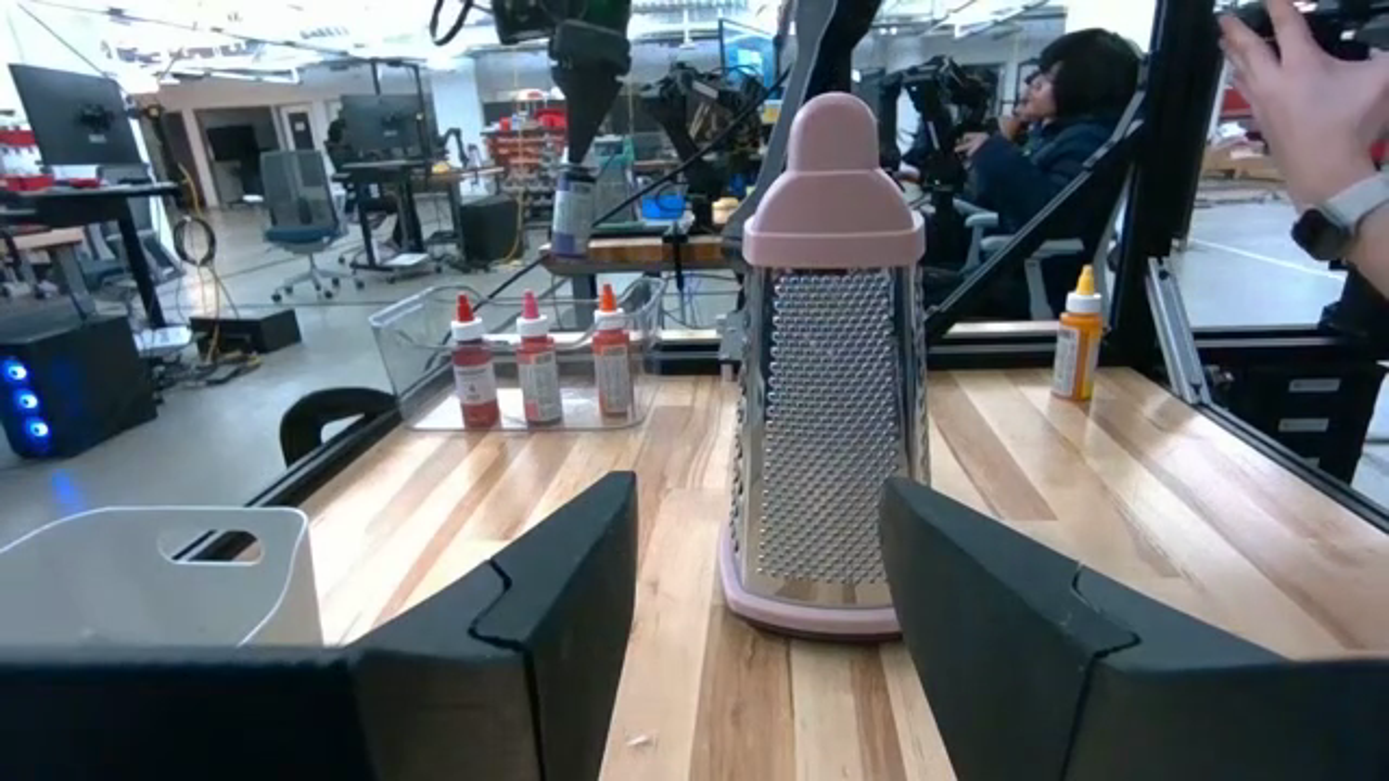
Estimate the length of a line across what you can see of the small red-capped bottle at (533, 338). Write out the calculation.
True size ≈ 12.3 cm
Edges: (527, 291), (546, 424)
Size in the image = √((546 - 527)² + (424 - 291)²) = 134 px
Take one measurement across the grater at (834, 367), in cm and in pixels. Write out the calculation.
True size ≈ 25.1 cm
Edges: (814, 632), (856, 97)
Size in the image = √((856 - 814)² + (632 - 97)²) = 537 px
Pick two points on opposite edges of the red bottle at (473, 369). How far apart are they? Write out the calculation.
True size ≈ 12.1 cm
Edges: (463, 295), (482, 426)
Size in the image = √((482 - 463)² + (426 - 295)²) = 132 px
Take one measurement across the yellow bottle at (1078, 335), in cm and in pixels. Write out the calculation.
True size ≈ 11.8 cm
Edges: (1069, 397), (1089, 268)
Size in the image = √((1089 - 1069)² + (397 - 268)²) = 131 px
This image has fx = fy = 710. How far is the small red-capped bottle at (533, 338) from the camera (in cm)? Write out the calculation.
Depth = focal length × true size / size in the image = 710 × 12.3 / 134 = 65.2 cm
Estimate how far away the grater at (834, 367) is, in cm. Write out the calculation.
Depth = focal length × true size / size in the image = 710 × 25.1 / 537 = 33.2 cm
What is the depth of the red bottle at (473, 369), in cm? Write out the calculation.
Depth = focal length × true size / size in the image = 710 × 12.1 / 132 = 65.1 cm
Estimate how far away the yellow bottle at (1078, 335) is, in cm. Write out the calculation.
Depth = focal length × true size / size in the image = 710 × 11.8 / 131 = 64.0 cm
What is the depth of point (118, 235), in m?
3.10
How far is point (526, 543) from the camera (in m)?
0.08
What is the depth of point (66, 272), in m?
2.87
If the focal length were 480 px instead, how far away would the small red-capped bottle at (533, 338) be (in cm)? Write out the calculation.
Depth = focal length × true size / size in the image = 480 × 12.3 / 134 = 44.1 cm
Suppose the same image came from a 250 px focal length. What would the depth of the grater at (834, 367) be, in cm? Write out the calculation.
Depth = focal length × true size / size in the image = 250 × 25.1 / 537 = 11.7 cm
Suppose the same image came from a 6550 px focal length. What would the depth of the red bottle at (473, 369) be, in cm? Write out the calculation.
Depth = focal length × true size / size in the image = 6550 × 12.1 / 132 = 600.4 cm
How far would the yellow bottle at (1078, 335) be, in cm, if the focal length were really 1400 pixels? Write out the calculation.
Depth = focal length × true size / size in the image = 1400 × 11.8 / 131 = 126.1 cm
